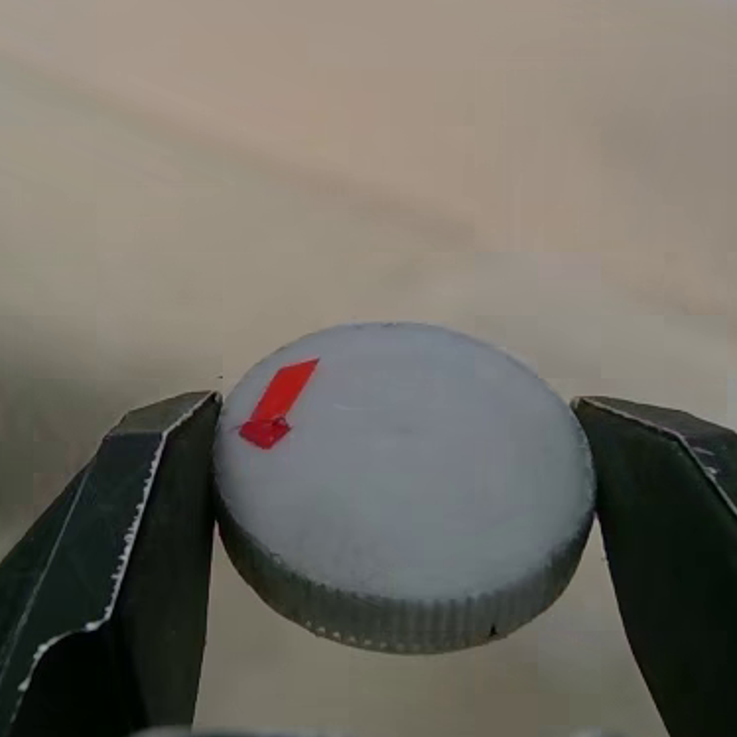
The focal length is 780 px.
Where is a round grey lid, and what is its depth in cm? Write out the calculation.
Location: (408, 473)
Edge pixels: (219, 487), (592, 487)
Apparent span = 592 - 219 = 373 px
Physical span ≈ 4.3 cm
Distance = focal length × physical span / apparent span = 780 × 4.3 / 373 = 9.0 cm
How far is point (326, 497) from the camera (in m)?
0.09
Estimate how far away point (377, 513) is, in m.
0.08
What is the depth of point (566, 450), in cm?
9.2
